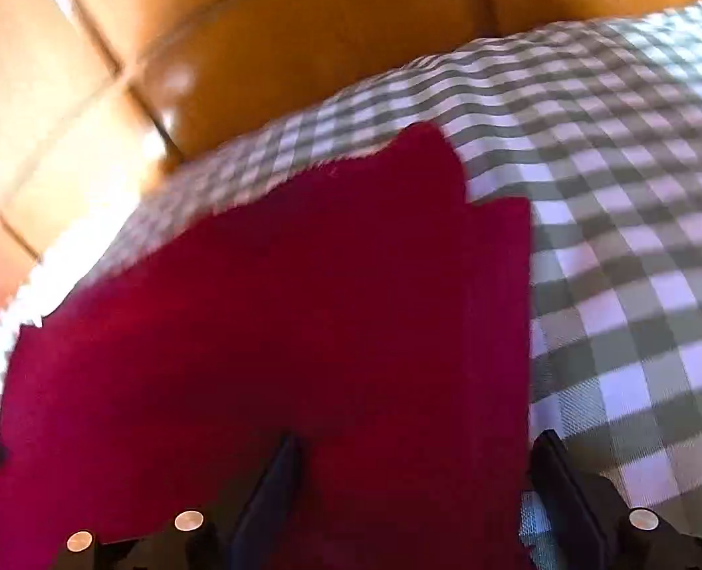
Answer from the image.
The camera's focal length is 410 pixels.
Question: How far is the surface at (x=503, y=109) from me, looking through this camera?
Answer: 22.1 centimeters.

Question: Less than 20 centimeters from the camera: is that where the surface at (x=625, y=430) is?
Answer: Yes.

Question: what's the gap in depth from the surface at (x=262, y=545) to the surface at (x=351, y=153)
Answer: 16.6 centimeters.

Question: Estimate depth: the surface at (x=160, y=34).
Answer: 35.8 centimeters.

Question: What is the true 3D distance from the surface at (x=469, y=155) to the surface at (x=503, y=109)?
Answer: 5.2 centimeters.

Question: Is the surface at (x=469, y=155) out past 8 centimeters from the camera?
Answer: Yes.

